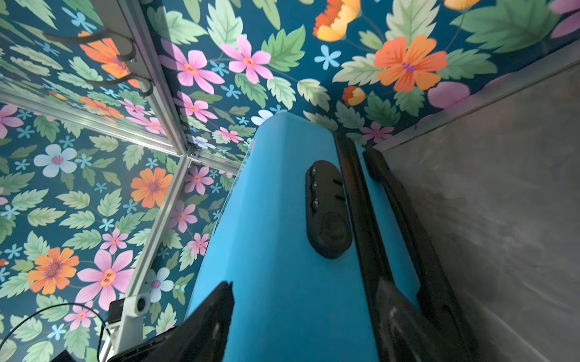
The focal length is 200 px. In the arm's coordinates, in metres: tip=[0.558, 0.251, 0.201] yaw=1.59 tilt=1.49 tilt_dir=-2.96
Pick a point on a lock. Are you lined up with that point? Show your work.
Lock: at (326, 210)
Going straight down, the gripper lands at: (525, 343)
Error right in the image: about -0.010 m
Error up in the image: about 0.067 m
Image right, in the arm's axes = (cos(yaw), sin(yaw)) = (cos(1.59), sin(1.59)) = (-0.019, 1.000)
Image up, in the arm's axes = (-sin(yaw), cos(yaw)) = (-1.000, -0.019)
Move = error right * image right + error up * image up = -0.010 * (-0.019, 1.000) + 0.067 * (-1.000, -0.019) = (-0.067, -0.011) m
Target = tip + move = (0.558, 0.251) + (-0.067, -0.011) = (0.491, 0.240) m
Length of the move = sqrt((-0.067)^2 + (-0.011)^2) = 0.068 m
Lined up (within 0.02 m)? 0.068 >= 0.02, so no
